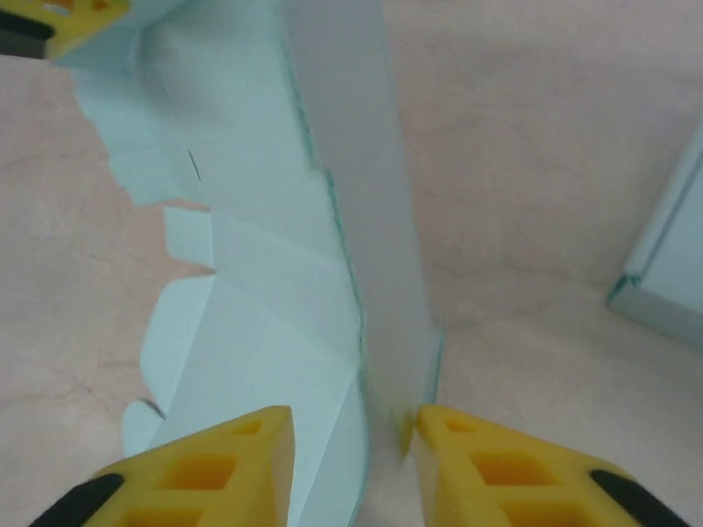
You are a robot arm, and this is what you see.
1. What is the depth value of the spot at pixel x=653, y=401 in meters? Tell me briefly.
It's 0.214 metres away.
2. Between the spot at pixel x=209, y=316 and the spot at pixel x=92, y=372, what's the distance in meters? Tell me briefly.
That's roughly 0.103 metres.
3. Which one is more in the foreground, the spot at pixel x=156, y=251 or the spot at pixel x=534, y=109? Tell me briefly.
The nearer one is the spot at pixel x=534, y=109.
4. Say the depth of the spot at pixel x=209, y=316. [meters] Tell me briefly.
I'd estimate 0.297 metres.
5. How far is the spot at pixel x=561, y=193 from where the picture was taken in meters? Tell me briefly.
The depth is 0.267 metres.
6. how far away is the spot at pixel x=470, y=115 from the camera in this shot
[meters] Tell me briefly.
Looks like 0.306 metres.
7. Need depth of the spot at pixel x=92, y=372 from the camera. [meters] Tell me briefly.
I'd say 0.314 metres.
